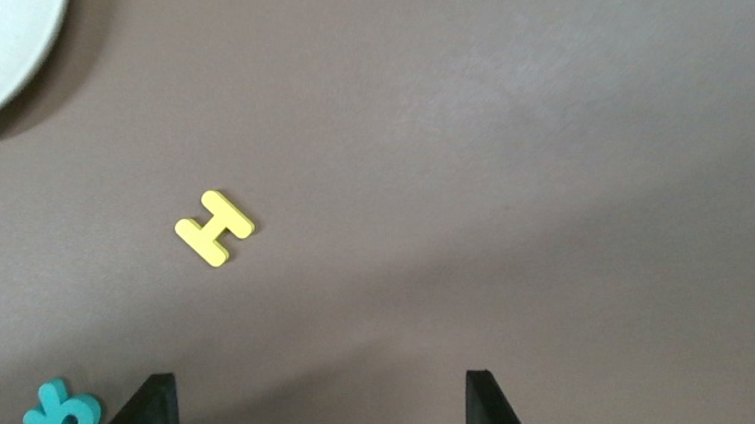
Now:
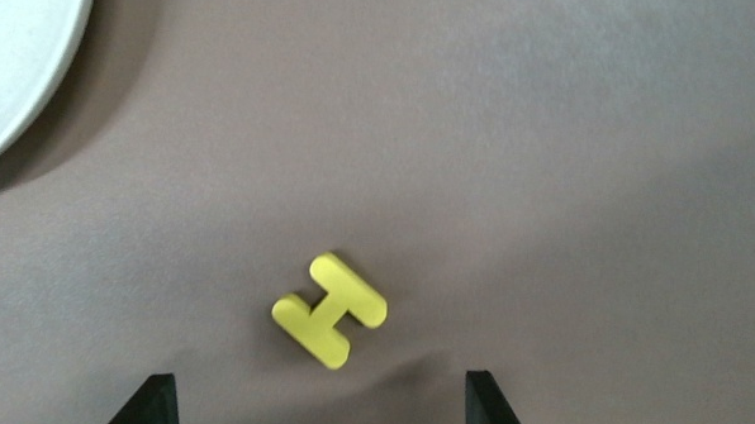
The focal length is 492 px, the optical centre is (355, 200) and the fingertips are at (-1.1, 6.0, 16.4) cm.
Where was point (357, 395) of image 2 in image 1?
[232, 288]
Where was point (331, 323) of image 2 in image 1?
[214, 236]
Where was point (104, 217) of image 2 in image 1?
[62, 163]
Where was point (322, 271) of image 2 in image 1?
[209, 200]
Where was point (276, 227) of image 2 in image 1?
[182, 172]
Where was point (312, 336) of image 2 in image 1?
[201, 244]
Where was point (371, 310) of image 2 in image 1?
[242, 228]
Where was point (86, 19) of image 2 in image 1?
[59, 28]
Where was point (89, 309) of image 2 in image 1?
[46, 229]
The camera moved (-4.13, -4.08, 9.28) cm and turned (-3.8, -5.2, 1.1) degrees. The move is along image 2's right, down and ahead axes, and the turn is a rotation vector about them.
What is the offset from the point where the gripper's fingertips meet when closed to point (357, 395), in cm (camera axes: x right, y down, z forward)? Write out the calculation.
Match in image 1: (232, 288)
Lens distortion: small
With the camera's turn undone = (232, 288) rotated by (3.8, 5.2, -1.1) degrees = (281, 255)
Parallax in y = 255 - 395 = -140 px
Pixels from centre = 255 - 200 = 55 px
Depth = (focal length * move down - pixels from centre * move ahead) / parallax = (492 * (-4.08) - 55 * 9.28) / (-140) = (-2007.36 - 510.4) / (-140) = -2517.76 / (-140) = 18.0 cm
Right of the camera = (x - centre x) * depth / focal length = (357 - 355) * 18.0 / 492 = 0.1 cm
Down from the camera = (y - centre y) * depth / focal length = (395 - 200) * 18.0 / 492 = 7.1 cm
From the fingertips = (right, down, depth) - fingertips = (0.1, 7.1, 18.0) - (-1.1, 6.0, 16.4) = (1.2, 1.1, 1.6) cm
Between the fingers? maybe
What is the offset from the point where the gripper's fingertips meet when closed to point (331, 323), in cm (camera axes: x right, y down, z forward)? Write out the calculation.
Match in image 1: (214, 236)
Lens distortion: small
With the camera's turn undone = (214, 236) rotated by (3.8, 5.2, -1.1) degrees = (262, 205)
Parallax in y = 205 - 323 = -118 px
Pixels from centre = 205 - 200 = 5 px
Depth = (focal length * move down - pixels from centre * move ahead) / parallax = (492 * (-4.08) - 5 * 9.28) / (-118) = (-2007.36 - 46.4) / (-118) = -2053.76 / (-118) = 17.4 cm
Right of the camera = (x - centre x) * depth / focal length = (331 - 355) * 17.4 / 492 = -0.8 cm
Down from the camera = (y - centre y) * depth / focal length = (323 - 200) * 17.4 / 492 = 4.3 cm
From the fingertips = (right, down, depth) - fingertips = (-0.8, 4.3, 17.4) - (-1.1, 6.0, 16.4) = (0.3, -1.7, 1.0) cm
Between the fingers? maybe
